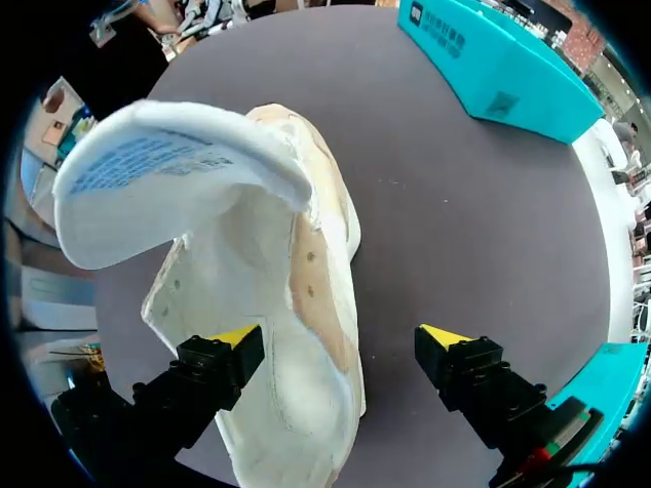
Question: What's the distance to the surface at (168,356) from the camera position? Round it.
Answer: About 18 cm.

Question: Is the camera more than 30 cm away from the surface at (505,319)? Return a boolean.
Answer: False

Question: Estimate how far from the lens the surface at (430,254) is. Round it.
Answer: About 17 cm.

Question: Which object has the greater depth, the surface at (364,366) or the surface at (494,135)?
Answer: The surface at (494,135).

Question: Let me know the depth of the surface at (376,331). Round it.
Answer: About 16 cm.

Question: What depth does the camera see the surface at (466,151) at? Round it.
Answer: About 19 cm.

